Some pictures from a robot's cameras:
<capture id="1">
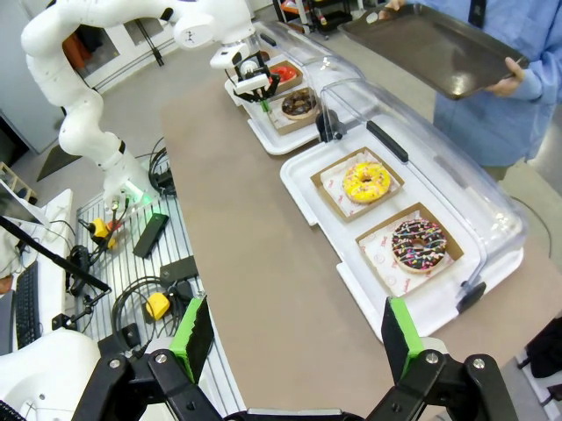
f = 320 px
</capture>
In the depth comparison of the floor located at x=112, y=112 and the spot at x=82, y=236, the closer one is the spot at x=82, y=236.
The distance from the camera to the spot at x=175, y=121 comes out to 97.5 cm.
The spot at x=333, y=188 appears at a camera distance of 64.5 cm.
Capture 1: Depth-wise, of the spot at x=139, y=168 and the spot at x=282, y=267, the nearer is the spot at x=282, y=267.
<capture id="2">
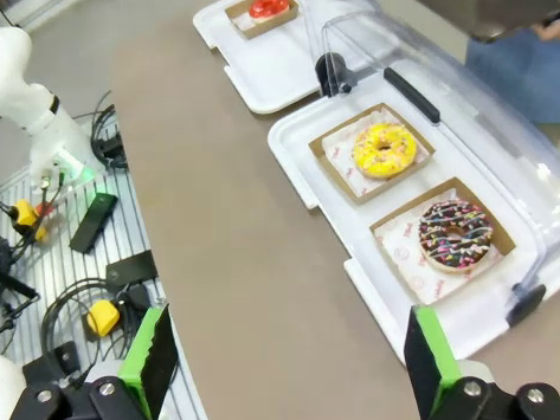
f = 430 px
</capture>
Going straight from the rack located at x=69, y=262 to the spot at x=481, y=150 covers 85.3 cm.
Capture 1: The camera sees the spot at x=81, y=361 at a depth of 42.7 cm.
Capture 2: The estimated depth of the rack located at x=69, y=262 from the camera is 88.3 cm.
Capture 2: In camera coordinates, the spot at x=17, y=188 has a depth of 107.7 cm.
